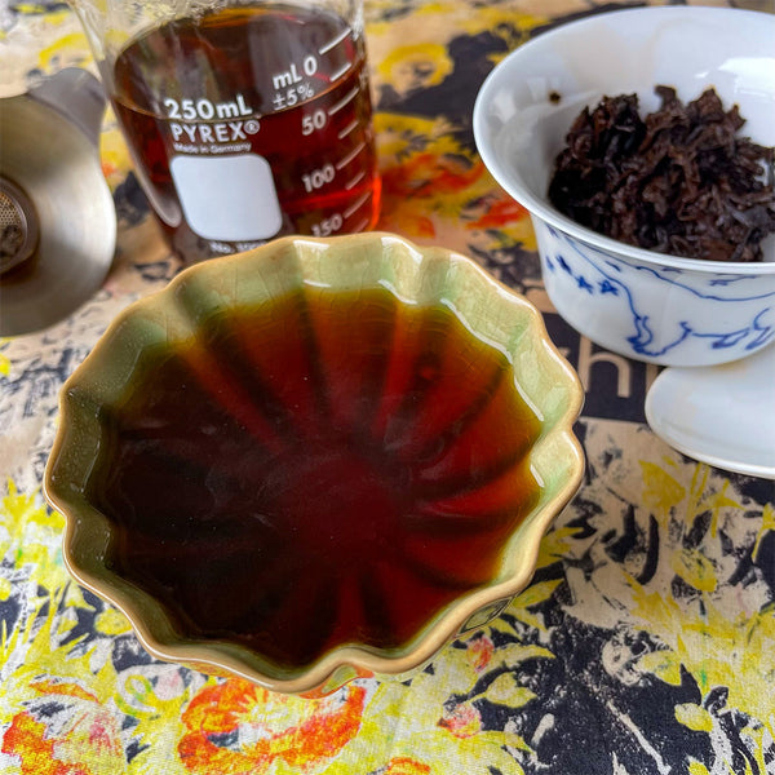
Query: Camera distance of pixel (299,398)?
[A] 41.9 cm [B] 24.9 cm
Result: B
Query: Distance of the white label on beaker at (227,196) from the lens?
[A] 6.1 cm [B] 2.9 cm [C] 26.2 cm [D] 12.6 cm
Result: C
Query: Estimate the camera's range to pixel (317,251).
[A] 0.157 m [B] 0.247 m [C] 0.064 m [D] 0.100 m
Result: B
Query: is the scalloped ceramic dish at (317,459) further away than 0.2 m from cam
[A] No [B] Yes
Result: B
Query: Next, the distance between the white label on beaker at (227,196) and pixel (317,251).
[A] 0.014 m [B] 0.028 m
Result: B
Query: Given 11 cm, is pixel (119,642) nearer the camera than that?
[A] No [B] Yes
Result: A
